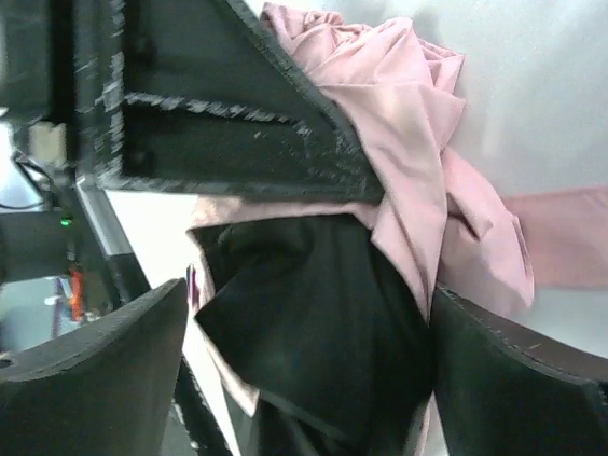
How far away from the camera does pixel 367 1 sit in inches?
6.87

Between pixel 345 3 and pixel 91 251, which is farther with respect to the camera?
pixel 91 251

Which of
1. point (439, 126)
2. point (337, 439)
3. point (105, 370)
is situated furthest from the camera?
point (439, 126)

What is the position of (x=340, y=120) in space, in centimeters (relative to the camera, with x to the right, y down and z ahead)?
(1.1, -3.2, 12.5)

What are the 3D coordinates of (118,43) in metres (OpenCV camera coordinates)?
(-0.045, -0.045, 0.103)

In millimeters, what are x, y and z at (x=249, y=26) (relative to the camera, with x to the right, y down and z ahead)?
(-15, -55, 116)

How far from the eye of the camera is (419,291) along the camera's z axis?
0.126 m

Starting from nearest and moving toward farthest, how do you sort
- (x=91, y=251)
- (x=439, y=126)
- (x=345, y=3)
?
(x=439, y=126), (x=345, y=3), (x=91, y=251)

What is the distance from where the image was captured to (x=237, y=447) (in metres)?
0.258

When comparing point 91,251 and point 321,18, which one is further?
point 91,251

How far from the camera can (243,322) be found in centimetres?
12.0

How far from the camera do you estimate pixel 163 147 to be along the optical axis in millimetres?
114

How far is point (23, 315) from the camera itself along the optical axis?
1.973 ft

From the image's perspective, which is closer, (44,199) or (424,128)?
(424,128)

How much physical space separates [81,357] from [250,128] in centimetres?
7.2

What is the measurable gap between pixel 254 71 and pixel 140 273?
26.9 cm

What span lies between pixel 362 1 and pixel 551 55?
8.0 cm

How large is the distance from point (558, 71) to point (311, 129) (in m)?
0.079

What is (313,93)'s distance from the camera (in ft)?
0.400

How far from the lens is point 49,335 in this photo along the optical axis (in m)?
0.511

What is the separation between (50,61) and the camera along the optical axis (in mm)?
103

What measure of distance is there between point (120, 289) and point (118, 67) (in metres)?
0.289

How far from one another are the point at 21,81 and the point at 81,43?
0.017m
